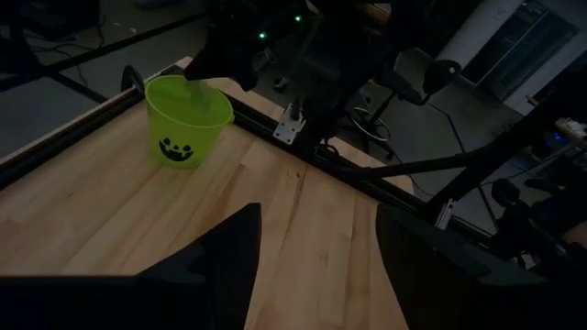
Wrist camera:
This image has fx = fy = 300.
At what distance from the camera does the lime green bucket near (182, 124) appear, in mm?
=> ~469 millimeters
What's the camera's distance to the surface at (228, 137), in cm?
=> ~68.1 centimeters
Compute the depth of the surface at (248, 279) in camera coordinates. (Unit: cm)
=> ~8.5 centimeters
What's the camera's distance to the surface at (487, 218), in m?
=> ~2.946 meters
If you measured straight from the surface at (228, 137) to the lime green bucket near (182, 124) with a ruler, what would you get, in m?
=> ~0.214 meters
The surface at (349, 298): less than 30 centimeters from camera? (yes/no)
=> no
